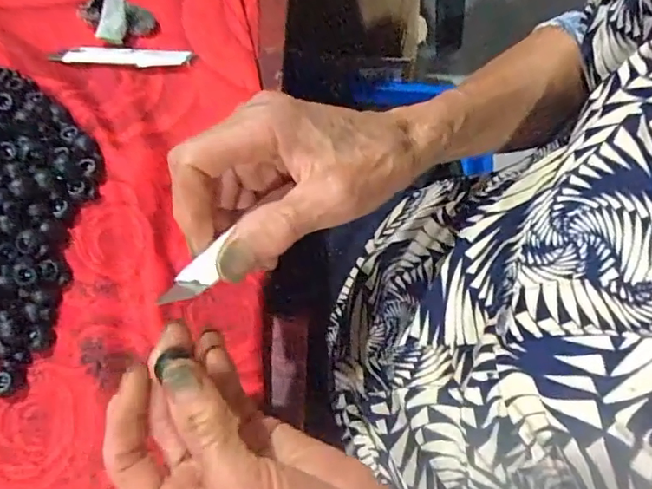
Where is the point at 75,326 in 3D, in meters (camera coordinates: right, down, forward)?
(-0.145, 0.047, 0.300)

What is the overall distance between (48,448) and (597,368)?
0.898 feet

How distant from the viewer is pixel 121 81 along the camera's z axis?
1.215 ft

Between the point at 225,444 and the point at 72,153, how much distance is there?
0.23m

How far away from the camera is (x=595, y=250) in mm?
214

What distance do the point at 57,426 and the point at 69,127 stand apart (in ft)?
0.62

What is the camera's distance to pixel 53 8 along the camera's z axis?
397 mm

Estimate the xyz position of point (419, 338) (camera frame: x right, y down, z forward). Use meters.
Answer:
(0.052, 0.053, 0.291)

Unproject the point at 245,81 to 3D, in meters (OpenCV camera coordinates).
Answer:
(-0.058, -0.118, 0.375)

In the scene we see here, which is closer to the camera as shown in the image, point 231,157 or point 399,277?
point 231,157

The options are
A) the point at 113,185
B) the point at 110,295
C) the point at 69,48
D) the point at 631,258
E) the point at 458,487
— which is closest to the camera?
the point at 631,258

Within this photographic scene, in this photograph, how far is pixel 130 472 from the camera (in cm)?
22.2

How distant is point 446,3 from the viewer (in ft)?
3.24

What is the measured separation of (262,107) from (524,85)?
18.1 centimetres

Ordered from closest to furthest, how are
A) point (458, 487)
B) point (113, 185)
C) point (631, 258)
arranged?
point (631, 258) → point (458, 487) → point (113, 185)

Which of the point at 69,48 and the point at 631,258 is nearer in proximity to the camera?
the point at 631,258

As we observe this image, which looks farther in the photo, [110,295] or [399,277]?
[399,277]

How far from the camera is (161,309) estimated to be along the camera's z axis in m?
0.30

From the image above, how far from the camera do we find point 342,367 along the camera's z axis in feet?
1.18

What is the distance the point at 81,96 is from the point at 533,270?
0.31m

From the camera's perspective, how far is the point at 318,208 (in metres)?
0.22

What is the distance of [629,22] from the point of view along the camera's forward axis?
28.9 centimetres

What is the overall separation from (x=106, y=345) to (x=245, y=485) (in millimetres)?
141
